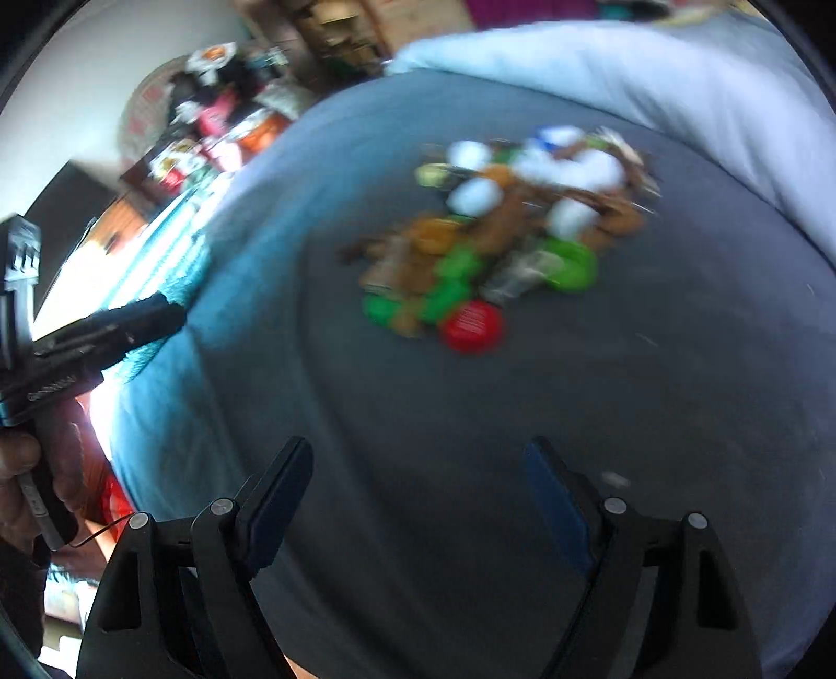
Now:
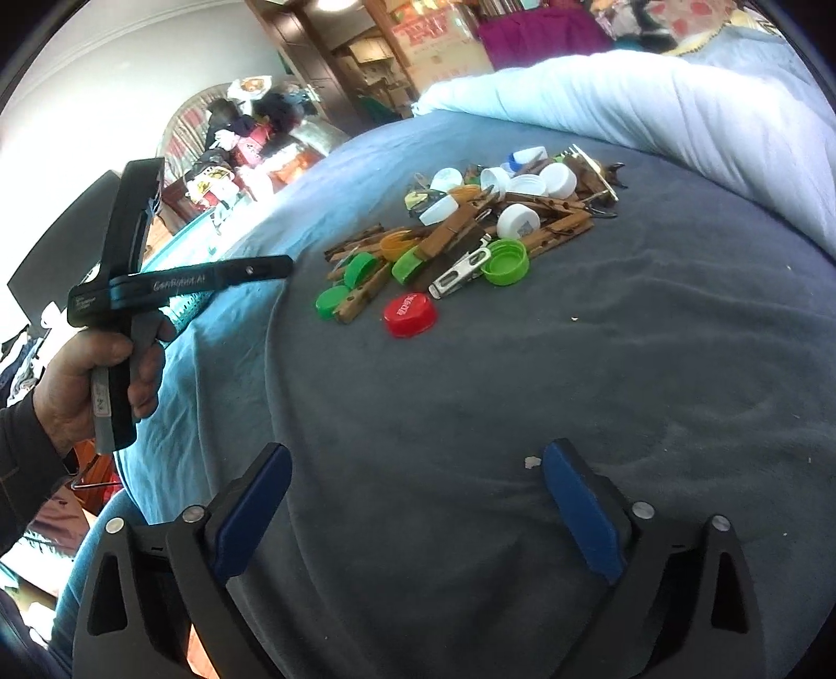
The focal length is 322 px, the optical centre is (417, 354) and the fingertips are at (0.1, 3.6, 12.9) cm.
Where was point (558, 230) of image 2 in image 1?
[610, 230]
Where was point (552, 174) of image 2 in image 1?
[598, 165]
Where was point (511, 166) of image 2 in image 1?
[543, 146]
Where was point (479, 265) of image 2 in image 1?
[539, 269]
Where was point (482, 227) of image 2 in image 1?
[528, 220]
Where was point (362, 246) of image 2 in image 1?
[395, 236]
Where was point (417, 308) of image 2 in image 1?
[488, 322]
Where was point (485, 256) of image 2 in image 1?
[543, 259]
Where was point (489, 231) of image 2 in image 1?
[535, 226]
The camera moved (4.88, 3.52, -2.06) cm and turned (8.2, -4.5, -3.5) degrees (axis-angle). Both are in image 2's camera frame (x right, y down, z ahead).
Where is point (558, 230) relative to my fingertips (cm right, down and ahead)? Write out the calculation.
Match in image 1: (610, 230)
Lens distortion: too large to triangulate
Estimated depth: about 18.3 cm
Right of the camera: about 9.1 cm
Down from the camera: about -8.0 cm
From the fingertips = (right, down, depth) - fingertips = (9.1, -8.0, 18.3) - (0.1, 3.6, 12.9) = (9.0, -11.6, 5.4) cm
If I closed now, would that point be between the fingertips? no
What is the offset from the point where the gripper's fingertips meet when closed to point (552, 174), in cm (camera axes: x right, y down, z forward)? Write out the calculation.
Match in image 1: (598, 165)
Lens distortion: too large to triangulate
Estimated depth: about 20.4 cm
Right of the camera: about 10.4 cm
Down from the camera: about -13.8 cm
From the fingertips = (right, down, depth) - fingertips = (10.4, -13.8, 20.4) - (0.1, 3.6, 12.9) = (10.3, -17.4, 7.5) cm
If I closed now, would that point be between the fingertips? no
